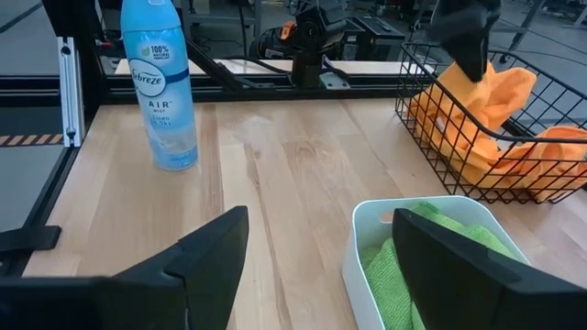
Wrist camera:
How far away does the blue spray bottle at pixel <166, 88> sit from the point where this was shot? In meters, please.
I'd estimate 0.309 m.
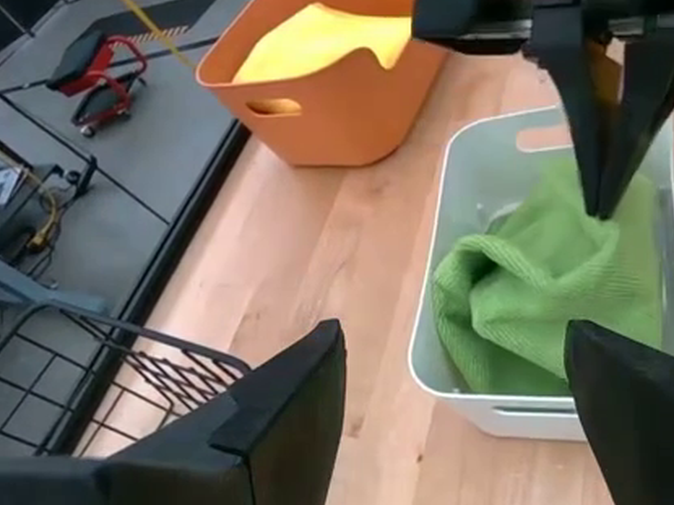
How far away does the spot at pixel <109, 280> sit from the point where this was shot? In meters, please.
I'd estimate 2.463 m.
